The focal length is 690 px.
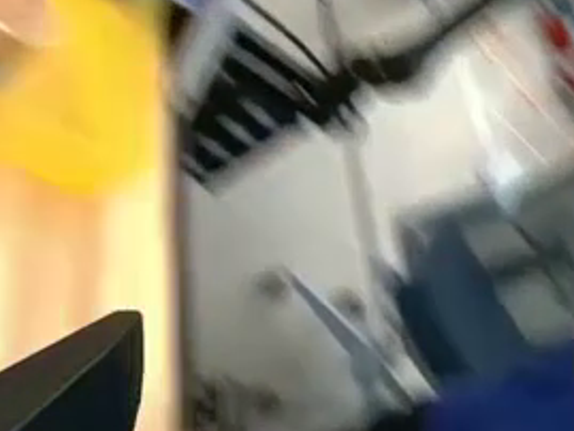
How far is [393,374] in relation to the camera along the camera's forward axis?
2.142m

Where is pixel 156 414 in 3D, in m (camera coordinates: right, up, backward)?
(-0.096, -0.147, -0.512)

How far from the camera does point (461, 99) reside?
177.14 inches

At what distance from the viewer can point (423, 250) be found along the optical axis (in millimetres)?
1835

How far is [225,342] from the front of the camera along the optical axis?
1.857 metres

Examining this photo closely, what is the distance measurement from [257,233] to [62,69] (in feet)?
5.260

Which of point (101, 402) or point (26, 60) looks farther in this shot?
point (26, 60)

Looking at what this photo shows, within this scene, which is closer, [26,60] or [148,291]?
[26,60]

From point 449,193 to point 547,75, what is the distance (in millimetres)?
1388

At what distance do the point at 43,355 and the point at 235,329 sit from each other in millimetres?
1862

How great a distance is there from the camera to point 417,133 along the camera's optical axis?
3.680 metres

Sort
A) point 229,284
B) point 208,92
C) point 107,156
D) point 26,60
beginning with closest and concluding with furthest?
point 26,60
point 107,156
point 208,92
point 229,284

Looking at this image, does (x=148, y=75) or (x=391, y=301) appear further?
(x=391, y=301)

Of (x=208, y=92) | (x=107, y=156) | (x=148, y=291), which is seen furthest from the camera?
(x=208, y=92)

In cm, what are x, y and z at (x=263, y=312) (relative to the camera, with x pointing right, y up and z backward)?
(-6.8, -28.7, -204.4)

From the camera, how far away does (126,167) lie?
0.516m

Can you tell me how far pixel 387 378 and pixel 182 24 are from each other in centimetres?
163.5

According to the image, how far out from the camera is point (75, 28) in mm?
630

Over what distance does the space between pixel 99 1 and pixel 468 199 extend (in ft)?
4.851

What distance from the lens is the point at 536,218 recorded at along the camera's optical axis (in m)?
1.942

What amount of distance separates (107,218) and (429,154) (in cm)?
325.7

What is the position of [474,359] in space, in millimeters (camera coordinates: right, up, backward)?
(471, -361, -1719)

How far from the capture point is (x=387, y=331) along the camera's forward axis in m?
2.374
